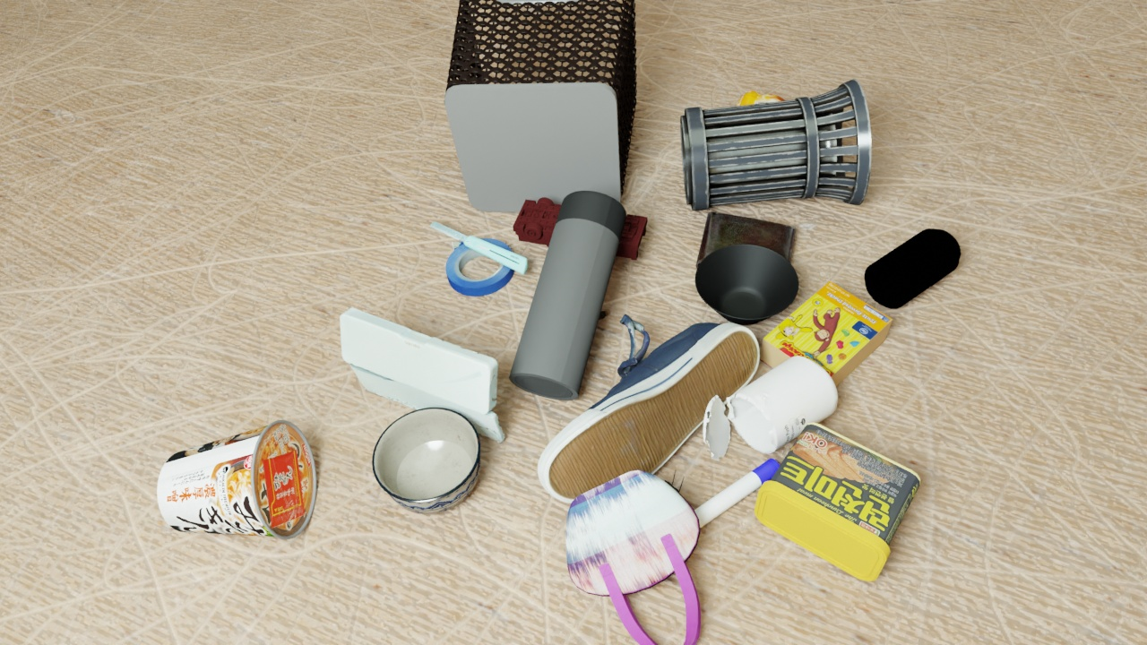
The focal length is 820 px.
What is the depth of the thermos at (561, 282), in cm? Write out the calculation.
Opposite edges: (598, 192), (541, 396)
Physical span across the view ≈ 25.2 cm
Span in pixels = sqrt((598 - 541)^2 + (396 - 192)^2) = 212 px
Depth = focal length * physical span / span in pixels = 820 * 25.2 / 212 = 97.5 cm
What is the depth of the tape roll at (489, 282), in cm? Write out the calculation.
Opposite edges: (445, 270), (513, 270)
Physical span across the view ≈ 9.2 cm
Span in pixels = 513 - 445 = 68 px
Depth = focal length * physical span / span in pixels = 820 * 9.2 / 68 = 110.9 cm
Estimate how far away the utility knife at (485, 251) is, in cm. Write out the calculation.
Opposite edges: (430, 223), (527, 267)
Physical span across the view ≈ 14.4 cm
Span in pixels = sqrt((527 - 430)^2 + (267 - 223)^2) = 107 px
Depth = focal length * physical span / span in pixels = 820 * 14.4 / 107 = 110.4 cm
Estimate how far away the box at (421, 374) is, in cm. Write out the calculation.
Opposite edges: (339, 339), (496, 399)
Physical span across the view ≈ 18.9 cm
Span in pixels = sqrt((496 - 339)^2 + (399 - 339)^2) = 168 px
Depth = focal length * physical span / span in pixels = 820 * 18.9 / 168 = 92.2 cm
